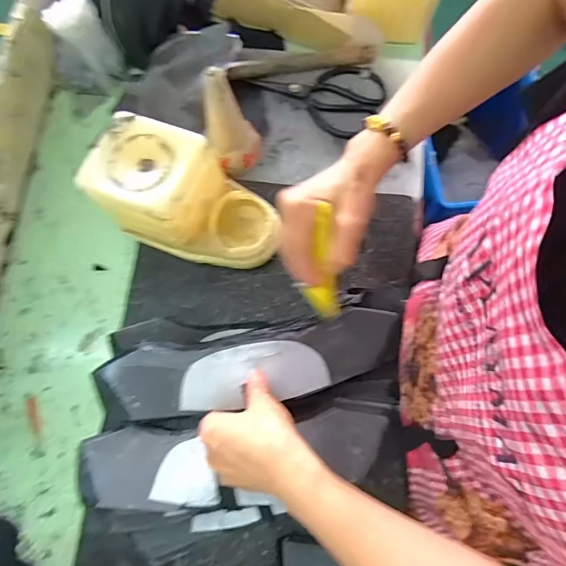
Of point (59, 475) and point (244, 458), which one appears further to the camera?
point (59, 475)

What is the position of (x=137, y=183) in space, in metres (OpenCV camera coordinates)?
(-0.145, -0.098, 0.411)

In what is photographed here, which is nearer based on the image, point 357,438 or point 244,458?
point 244,458

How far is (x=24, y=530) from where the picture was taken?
464 millimetres

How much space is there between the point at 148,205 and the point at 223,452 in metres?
0.234

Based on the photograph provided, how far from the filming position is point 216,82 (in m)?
0.393

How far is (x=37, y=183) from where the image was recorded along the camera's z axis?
56.3 centimetres

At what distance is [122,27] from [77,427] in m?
0.519

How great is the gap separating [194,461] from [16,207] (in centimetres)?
40.8

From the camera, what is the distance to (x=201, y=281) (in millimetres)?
494

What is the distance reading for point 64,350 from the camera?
51.2 cm

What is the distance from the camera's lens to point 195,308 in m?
0.487

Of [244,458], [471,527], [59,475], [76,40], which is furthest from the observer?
[76,40]

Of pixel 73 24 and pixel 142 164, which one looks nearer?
pixel 142 164

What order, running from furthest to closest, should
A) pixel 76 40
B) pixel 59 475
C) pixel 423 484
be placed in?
1. pixel 76 40
2. pixel 59 475
3. pixel 423 484

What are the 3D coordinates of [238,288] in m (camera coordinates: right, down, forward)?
(-0.053, 0.007, 0.491)

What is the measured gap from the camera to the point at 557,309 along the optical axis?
0.175m

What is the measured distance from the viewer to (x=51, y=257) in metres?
0.538

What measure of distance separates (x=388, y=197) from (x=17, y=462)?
54.3 cm

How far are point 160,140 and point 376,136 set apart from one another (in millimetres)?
219

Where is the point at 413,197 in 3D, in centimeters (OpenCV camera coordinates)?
(16.4, -10.7, 51.8)

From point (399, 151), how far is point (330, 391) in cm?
25.0

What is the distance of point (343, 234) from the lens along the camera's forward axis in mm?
351
